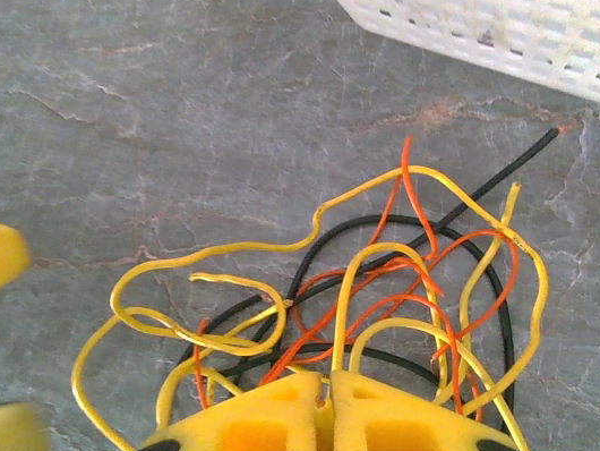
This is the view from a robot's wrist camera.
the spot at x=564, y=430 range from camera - 0.15 meters
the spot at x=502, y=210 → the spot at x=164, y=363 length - 0.16 meters
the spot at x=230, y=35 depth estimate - 0.24 meters
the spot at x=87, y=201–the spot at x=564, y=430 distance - 0.24 meters
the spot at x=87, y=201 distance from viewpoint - 0.24 meters
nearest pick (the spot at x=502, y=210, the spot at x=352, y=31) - the spot at x=502, y=210
